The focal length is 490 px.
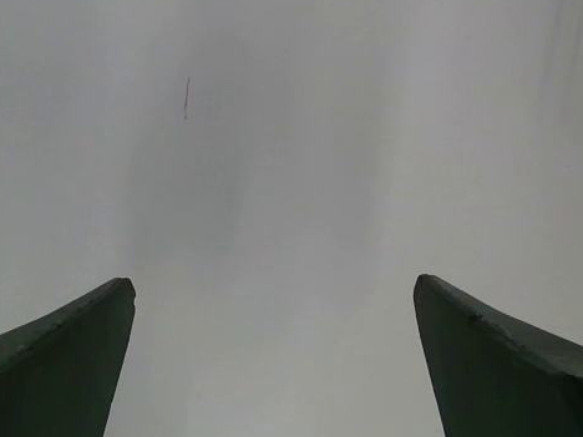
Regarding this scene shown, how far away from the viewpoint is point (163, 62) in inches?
11.50

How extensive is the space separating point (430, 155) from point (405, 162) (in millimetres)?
16

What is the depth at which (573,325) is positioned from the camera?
1.045 ft

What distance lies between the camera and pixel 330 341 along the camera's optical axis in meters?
0.311

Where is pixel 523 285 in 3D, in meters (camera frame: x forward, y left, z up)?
(0.315, -0.149, -0.043)

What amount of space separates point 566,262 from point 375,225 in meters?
0.126

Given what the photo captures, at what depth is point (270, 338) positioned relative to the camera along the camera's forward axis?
30.9cm

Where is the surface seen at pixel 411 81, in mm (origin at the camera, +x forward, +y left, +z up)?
(301, -73, 84)

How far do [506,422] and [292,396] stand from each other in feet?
0.780

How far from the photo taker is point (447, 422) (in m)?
0.124

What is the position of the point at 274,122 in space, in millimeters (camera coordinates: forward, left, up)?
(298, 10, 58)

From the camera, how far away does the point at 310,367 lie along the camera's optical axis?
0.312m

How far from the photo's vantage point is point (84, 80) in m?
0.290

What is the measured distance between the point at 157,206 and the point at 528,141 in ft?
0.770

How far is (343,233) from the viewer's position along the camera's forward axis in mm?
306

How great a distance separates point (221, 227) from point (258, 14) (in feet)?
0.428

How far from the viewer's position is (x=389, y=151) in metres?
0.304

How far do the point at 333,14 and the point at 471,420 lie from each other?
25.2cm
